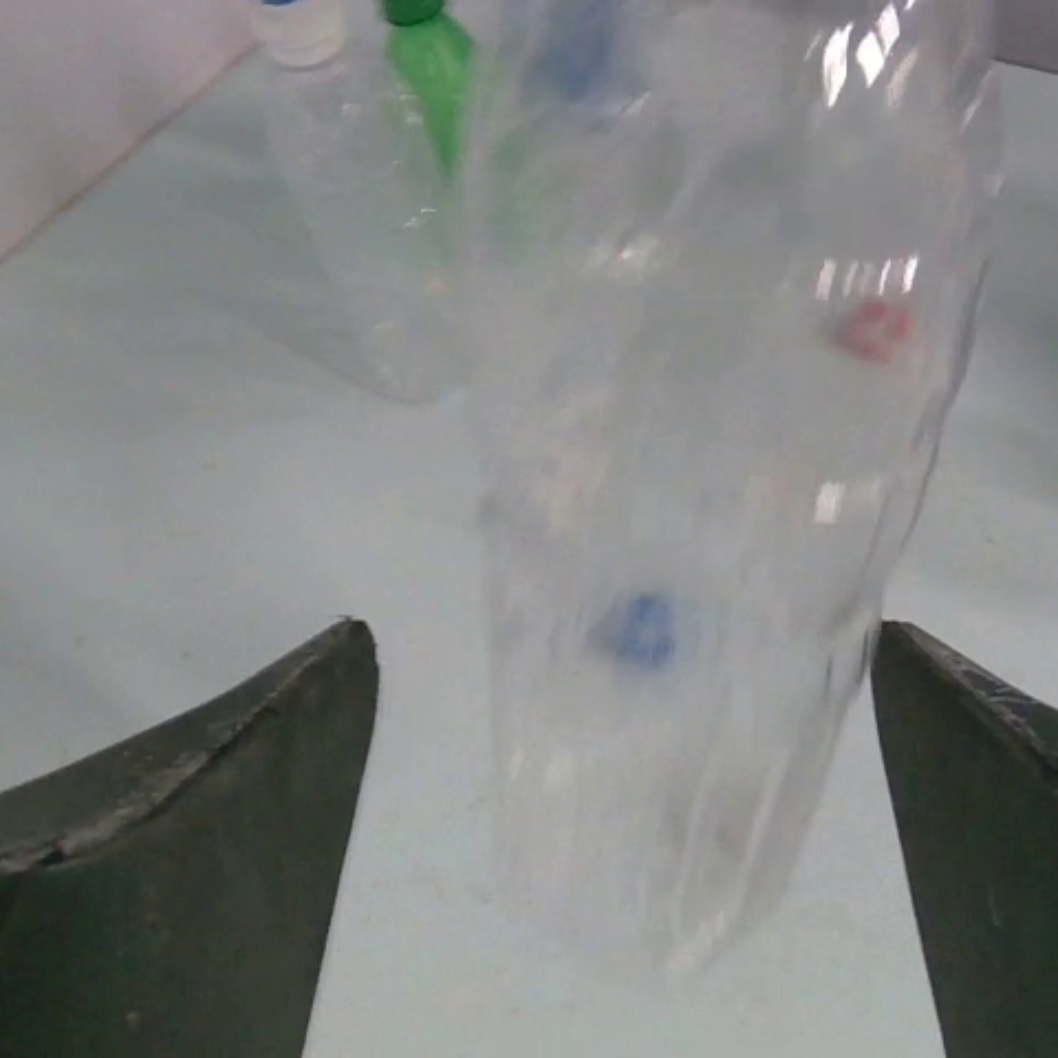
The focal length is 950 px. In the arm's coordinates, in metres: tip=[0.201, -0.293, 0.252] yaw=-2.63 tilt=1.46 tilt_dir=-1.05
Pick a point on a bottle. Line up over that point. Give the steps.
Bottle: at (364, 104)
Spot straight below the gripper: (698, 932)
Error right in the image ≈ -0.108 m
Error up in the image ≈ 0.260 m
Image right, in the arm's axes = (cos(yaw), sin(yaw)) = (cos(-2.63), sin(-2.63)) = (-0.872, -0.490)
Image up, in the arm's axes = (-sin(yaw), cos(yaw)) = (0.490, -0.872)
Move = error right * image right + error up * image up = -0.108 * (-0.872, -0.490) + 0.260 * (0.490, -0.872) = (0.222, -0.174) m
New position = tip + move = (0.201, -0.293) + (0.222, -0.174) = (0.423, -0.467) m
Distance to move = sqrt(0.222^2 + (-0.174)^2) = 0.282 m
Lined up to begin with (within 0.02 m)? 0.282 >= 0.02, so no
